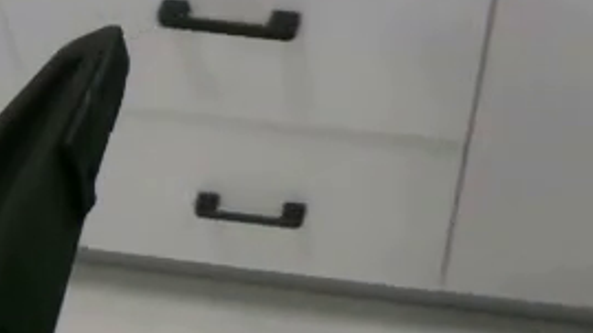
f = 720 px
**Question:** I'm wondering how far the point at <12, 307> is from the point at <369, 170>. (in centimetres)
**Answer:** Approximately 54.2 cm.

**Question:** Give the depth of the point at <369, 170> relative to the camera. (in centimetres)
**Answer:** Looks like 62.2 cm.

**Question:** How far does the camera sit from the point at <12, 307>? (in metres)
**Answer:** It's roughly 0.089 m from the lens.

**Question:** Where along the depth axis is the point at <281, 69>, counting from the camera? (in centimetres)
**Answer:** 56.3 cm, roughly.

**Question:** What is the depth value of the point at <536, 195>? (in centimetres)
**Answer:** The depth is 60.8 cm.

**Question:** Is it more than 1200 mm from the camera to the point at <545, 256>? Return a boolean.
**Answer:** false

